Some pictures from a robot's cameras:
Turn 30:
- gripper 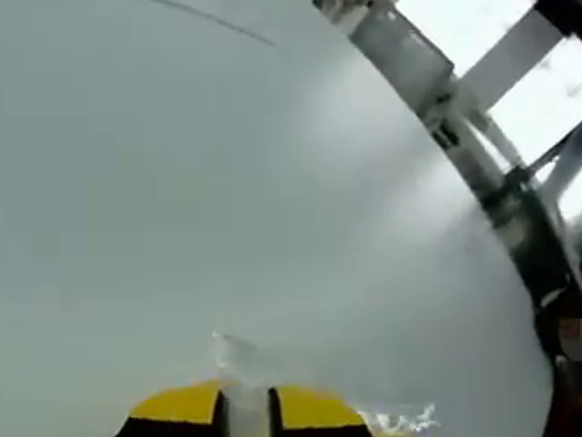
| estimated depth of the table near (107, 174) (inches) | 6.2 |
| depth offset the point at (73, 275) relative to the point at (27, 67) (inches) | -1.5 |
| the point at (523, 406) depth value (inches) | 12.2 |
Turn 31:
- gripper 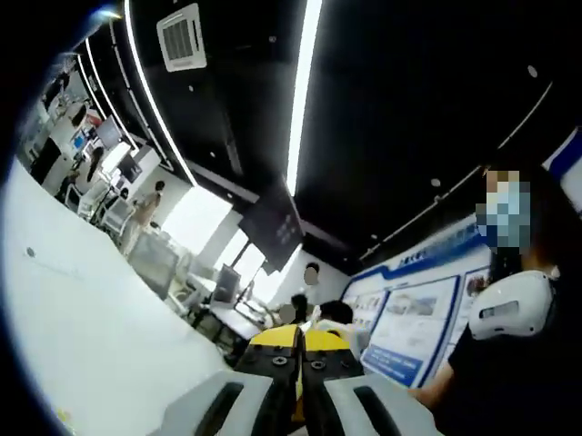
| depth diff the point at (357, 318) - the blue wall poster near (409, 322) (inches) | 52.5 |
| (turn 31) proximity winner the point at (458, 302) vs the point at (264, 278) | point at (458, 302) |
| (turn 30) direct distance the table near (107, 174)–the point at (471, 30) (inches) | 201.2 |
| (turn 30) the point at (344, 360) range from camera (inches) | 7.3 |
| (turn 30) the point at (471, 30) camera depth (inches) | 156.5 |
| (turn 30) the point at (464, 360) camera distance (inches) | 10.8 |
